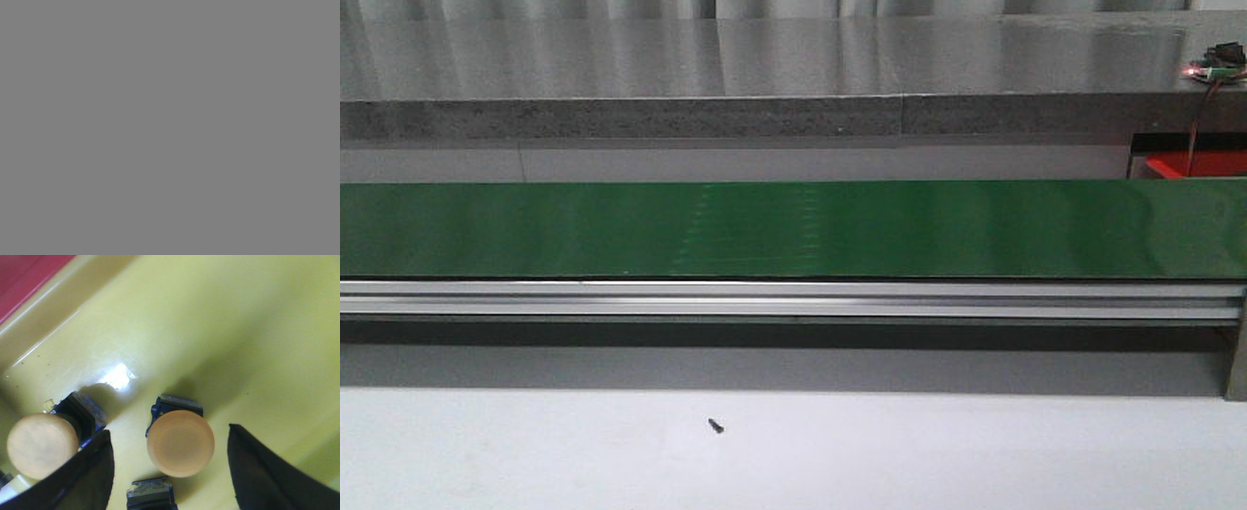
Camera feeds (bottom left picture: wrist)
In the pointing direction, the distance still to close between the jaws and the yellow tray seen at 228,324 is 12.2 centimeters.
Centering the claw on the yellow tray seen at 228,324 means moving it 4.6 centimeters right and 3.4 centimeters up.
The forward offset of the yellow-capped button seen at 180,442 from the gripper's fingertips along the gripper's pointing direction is 2.8 centimeters.
